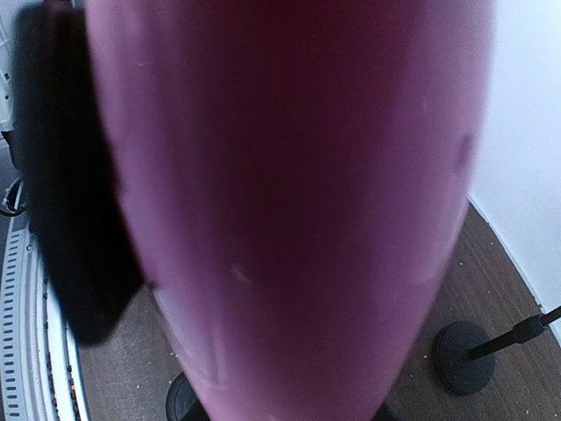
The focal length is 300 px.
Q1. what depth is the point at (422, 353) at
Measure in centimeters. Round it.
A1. 33 centimeters

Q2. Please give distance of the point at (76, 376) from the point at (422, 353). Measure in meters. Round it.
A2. 0.43 meters

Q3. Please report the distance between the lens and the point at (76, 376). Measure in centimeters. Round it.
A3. 25 centimeters

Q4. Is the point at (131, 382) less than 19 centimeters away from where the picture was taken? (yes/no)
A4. no

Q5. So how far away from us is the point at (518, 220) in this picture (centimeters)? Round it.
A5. 45 centimeters

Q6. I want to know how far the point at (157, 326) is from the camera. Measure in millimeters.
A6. 310 millimeters

